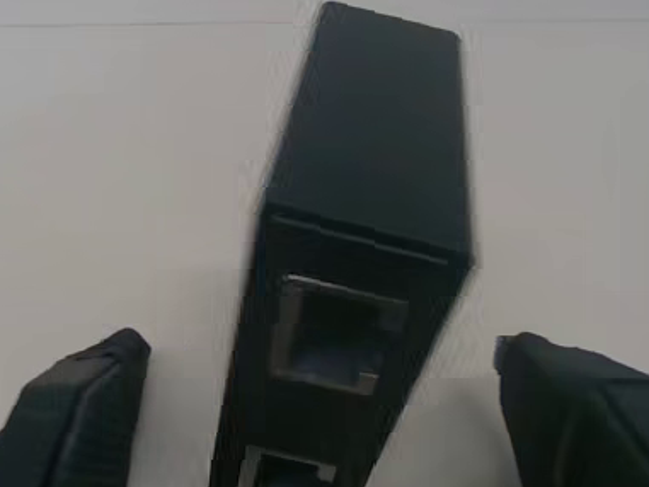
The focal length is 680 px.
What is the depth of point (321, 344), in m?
0.067
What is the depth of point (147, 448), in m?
0.096
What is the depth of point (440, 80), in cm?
8.2
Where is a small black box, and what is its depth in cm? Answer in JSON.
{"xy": [361, 256], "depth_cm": 6.1}
